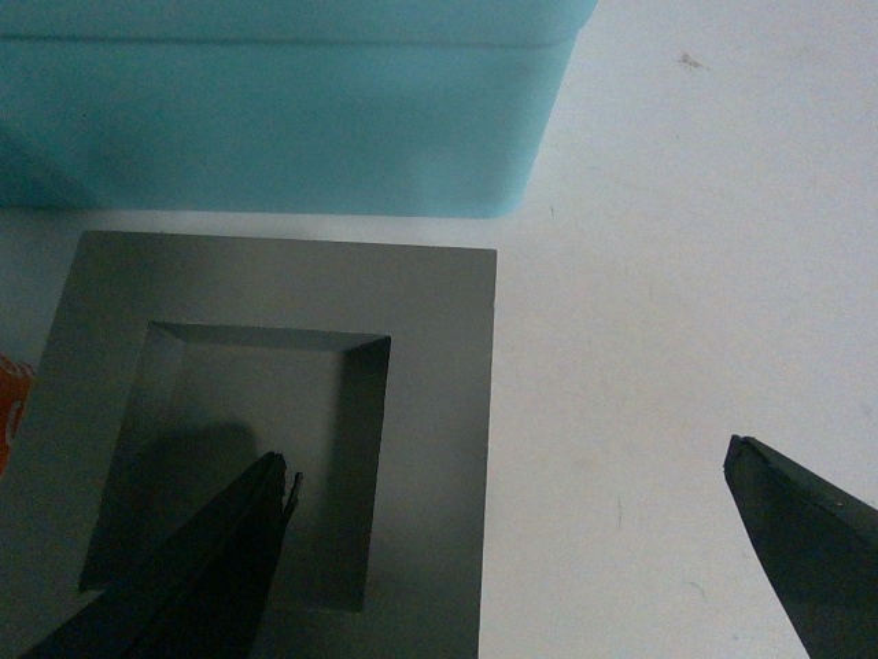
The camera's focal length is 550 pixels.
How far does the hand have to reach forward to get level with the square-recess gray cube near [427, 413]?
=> 0.009 meters.
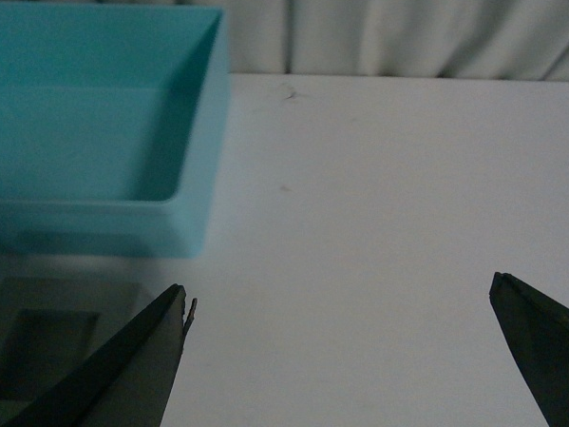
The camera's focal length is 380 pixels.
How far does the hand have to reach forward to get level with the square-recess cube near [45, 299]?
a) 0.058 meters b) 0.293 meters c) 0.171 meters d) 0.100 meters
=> d
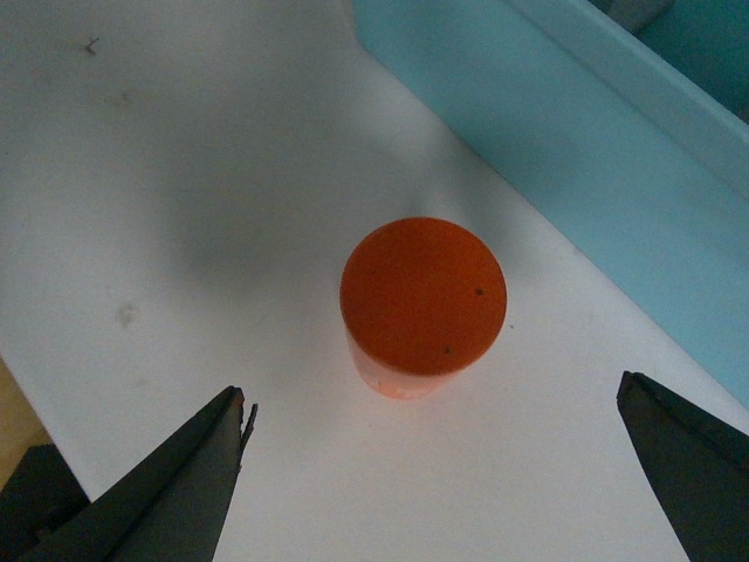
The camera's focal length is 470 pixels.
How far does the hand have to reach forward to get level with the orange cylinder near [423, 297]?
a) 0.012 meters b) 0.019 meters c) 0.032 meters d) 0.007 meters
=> c
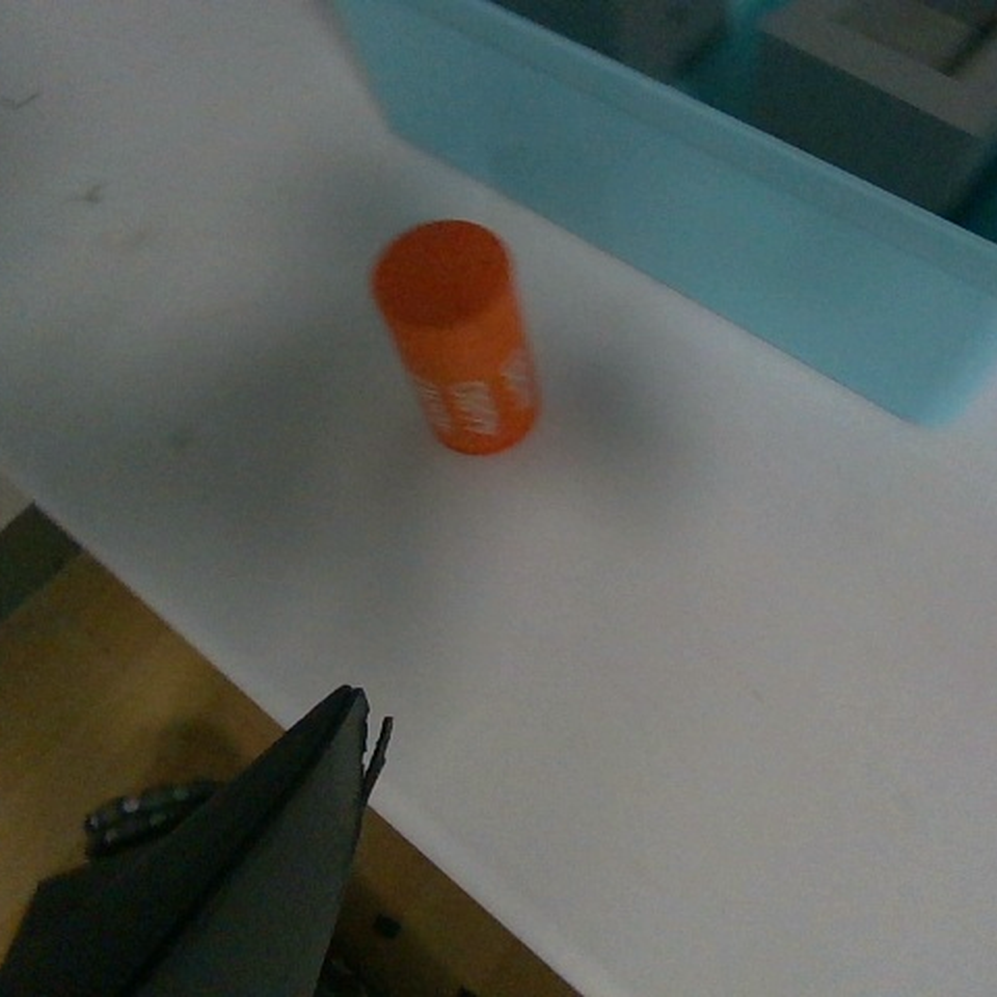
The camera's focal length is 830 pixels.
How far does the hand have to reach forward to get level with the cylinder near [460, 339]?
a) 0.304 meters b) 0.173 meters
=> b
